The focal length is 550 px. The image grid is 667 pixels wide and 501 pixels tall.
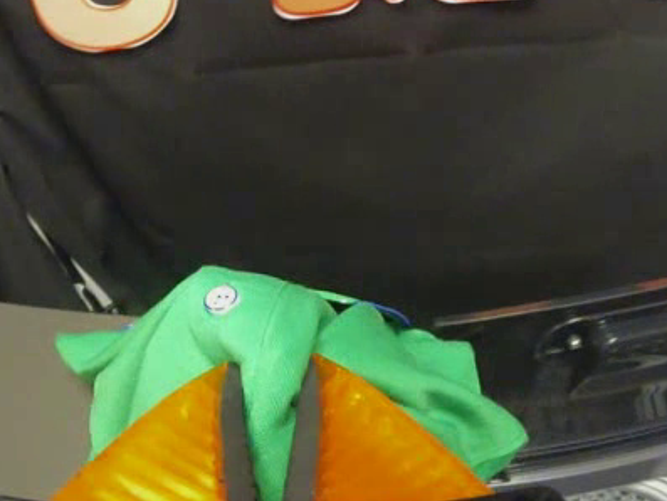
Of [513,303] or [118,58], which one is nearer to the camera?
[118,58]

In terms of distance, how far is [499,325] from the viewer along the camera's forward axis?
0.39 m

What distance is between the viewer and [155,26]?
31.63 inches

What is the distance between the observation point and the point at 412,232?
0.98 meters

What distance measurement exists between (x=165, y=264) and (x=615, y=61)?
98.9cm

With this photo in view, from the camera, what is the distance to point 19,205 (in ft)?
3.53

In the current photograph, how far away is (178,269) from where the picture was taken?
116.0 cm

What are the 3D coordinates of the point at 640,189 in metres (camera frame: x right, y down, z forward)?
(0.541, -0.094, 0.855)

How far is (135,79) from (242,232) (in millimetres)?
388

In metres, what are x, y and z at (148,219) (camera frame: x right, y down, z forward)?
(-0.377, -0.065, 1.086)

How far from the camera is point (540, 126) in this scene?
2.696 ft

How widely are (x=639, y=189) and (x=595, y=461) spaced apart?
0.59 metres

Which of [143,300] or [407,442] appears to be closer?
[407,442]

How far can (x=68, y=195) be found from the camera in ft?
3.62

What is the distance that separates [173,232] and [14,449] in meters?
0.81

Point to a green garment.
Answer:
(257, 342)

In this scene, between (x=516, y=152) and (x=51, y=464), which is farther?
(x=516, y=152)

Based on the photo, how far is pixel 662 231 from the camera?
35.29 inches
